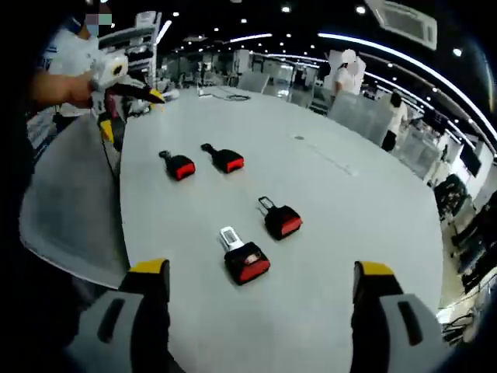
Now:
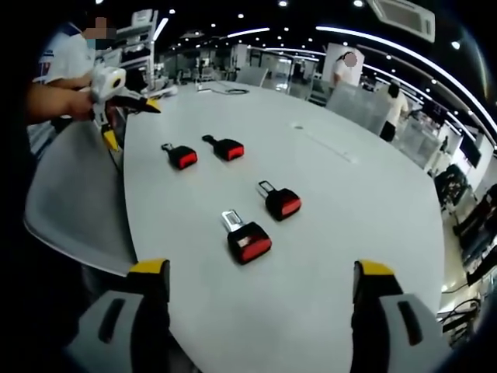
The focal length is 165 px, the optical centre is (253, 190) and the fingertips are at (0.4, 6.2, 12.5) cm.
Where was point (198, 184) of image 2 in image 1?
[196, 197]
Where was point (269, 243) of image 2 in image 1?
[267, 264]
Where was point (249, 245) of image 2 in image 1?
[247, 265]
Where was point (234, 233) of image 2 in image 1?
[231, 253]
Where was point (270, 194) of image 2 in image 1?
[270, 211]
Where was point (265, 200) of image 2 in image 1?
[265, 217]
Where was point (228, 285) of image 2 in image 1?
[226, 306]
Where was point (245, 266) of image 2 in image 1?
[242, 287]
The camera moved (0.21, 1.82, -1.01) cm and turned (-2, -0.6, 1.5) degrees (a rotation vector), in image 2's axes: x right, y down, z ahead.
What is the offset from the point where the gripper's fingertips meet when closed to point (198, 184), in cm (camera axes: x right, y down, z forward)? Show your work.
Match in image 1: (196, 197)
Lens distortion: small
Corrected for the turn = (196, 197) rotated by (2, 0.6, -1.5) degrees = (198, 193)
Parallax in y = 193 - 184 = 9 px, too small to triangulate
Depth by eye ≈ 31.6 cm
Right of the camera ≈ -11.1 cm
Down from the camera ≈ -1.2 cm
Offset = (right, down, depth) - fingertips = (-11.1, -1.2, 31.6) - (0.4, 6.2, 12.5) = (-11.5, -7.4, 19.1) cm
Between the fingers? no
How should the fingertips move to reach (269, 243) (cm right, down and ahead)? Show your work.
Match in image 1: (267, 264)
Lens distortion: too large to triangulate
Depth by eye ≈ 21.7 cm
Right of the camera ≈ 2.1 cm
Down from the camera ≈ 7.3 cm
Offset = (right, down, depth) - fingertips = (2.1, 7.3, 21.7) - (0.4, 6.2, 12.5) = (1.7, 1.1, 9.2) cm
Between the fingers? no
